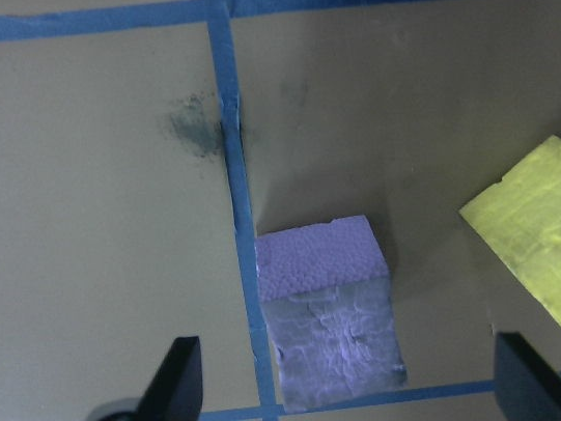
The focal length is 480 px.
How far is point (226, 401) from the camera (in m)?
0.293
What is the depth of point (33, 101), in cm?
22.1
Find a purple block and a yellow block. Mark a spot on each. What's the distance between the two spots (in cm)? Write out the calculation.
Purple block: at (329, 312), depth ≈ 20.4 cm
Yellow block: at (556, 234), depth ≈ 20.2 cm
Gap across the image ≈ 10.1 cm
Depth gap = 20.4 - 20.2 = 0.2 cm
Total distance = √(gap across the image² + depth gap²) = √(10.1² + 0.2²) = 10.1 cm
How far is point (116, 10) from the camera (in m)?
0.210
